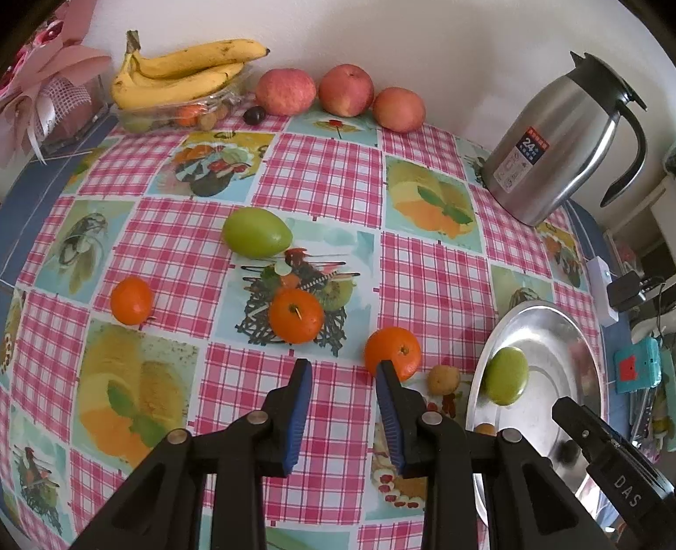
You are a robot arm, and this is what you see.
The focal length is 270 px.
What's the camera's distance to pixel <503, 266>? approximately 25.9 cm
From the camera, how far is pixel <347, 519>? approximately 13.0 cm
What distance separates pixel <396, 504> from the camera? approximately 14.0 cm
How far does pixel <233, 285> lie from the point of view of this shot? approximately 19.6 cm
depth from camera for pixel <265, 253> approximately 19.5 cm
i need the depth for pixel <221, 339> approximately 17.6 cm
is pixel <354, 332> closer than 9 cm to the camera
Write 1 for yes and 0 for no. 0
